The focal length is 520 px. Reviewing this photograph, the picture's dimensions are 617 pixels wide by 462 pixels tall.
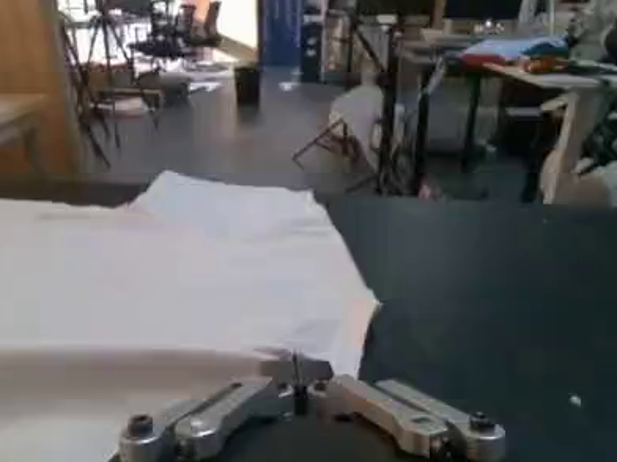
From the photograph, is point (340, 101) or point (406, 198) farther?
point (340, 101)

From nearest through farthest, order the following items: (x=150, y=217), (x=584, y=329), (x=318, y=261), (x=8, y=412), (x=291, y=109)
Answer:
(x=8, y=412) → (x=584, y=329) → (x=318, y=261) → (x=150, y=217) → (x=291, y=109)

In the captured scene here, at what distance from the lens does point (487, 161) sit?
368.3 cm

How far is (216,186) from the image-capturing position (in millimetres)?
613

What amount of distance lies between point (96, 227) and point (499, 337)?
0.37 m

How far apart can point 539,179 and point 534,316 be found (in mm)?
2247

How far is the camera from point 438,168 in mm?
3520

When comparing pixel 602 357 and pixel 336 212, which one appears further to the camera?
pixel 336 212

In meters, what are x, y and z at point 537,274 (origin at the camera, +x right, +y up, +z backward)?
(0.190, -0.036, -0.440)

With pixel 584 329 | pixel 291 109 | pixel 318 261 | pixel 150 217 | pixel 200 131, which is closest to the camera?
pixel 584 329

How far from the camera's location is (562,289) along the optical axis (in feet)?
1.37

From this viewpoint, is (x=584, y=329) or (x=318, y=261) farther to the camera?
(x=318, y=261)

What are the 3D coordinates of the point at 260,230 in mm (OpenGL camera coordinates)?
(-48, 1, -497)

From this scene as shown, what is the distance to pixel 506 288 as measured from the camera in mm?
418

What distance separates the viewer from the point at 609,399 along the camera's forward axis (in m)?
0.31

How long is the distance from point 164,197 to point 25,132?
0.76 meters

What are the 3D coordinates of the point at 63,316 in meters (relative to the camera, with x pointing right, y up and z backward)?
(-0.172, -0.060, -0.345)

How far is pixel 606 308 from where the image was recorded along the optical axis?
395 mm

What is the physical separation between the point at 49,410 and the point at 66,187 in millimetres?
406

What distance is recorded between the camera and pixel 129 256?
0.44m

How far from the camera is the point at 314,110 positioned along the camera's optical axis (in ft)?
16.63

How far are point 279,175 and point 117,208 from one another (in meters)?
2.80

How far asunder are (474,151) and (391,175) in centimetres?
160.7
